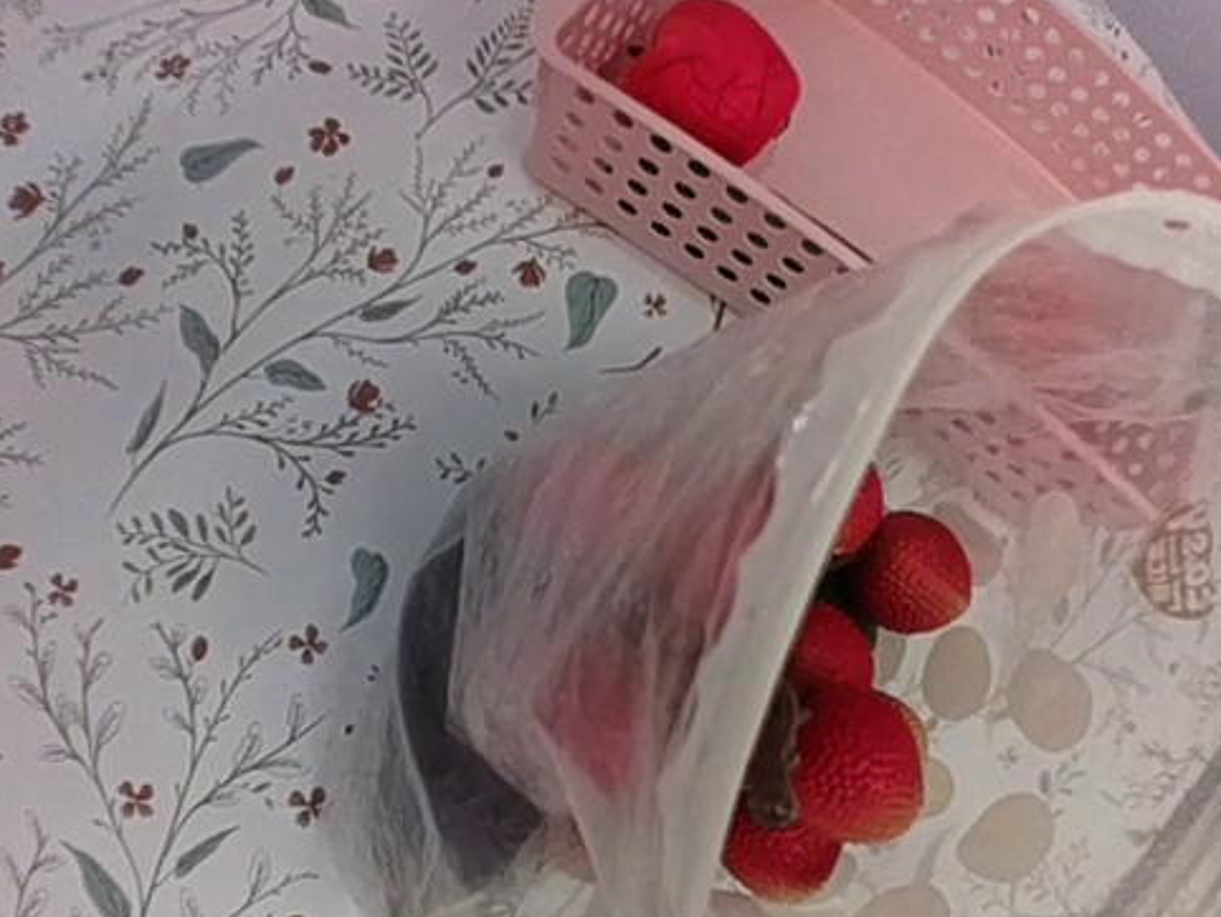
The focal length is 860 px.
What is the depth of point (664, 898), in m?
0.081
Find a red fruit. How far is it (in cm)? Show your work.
Location: (915, 576)
Edges: (886, 627), (947, 528)
Span in pixels = √((947 - 886)² + (627 - 528)²) = 116 px
Actual span ≈ 3.4 cm
Distance from the camera = focal length × actual span / span in pixels = 860 × 3.4 / 116 = 25.2 cm
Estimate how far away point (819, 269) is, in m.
0.275
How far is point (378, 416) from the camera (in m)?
0.287
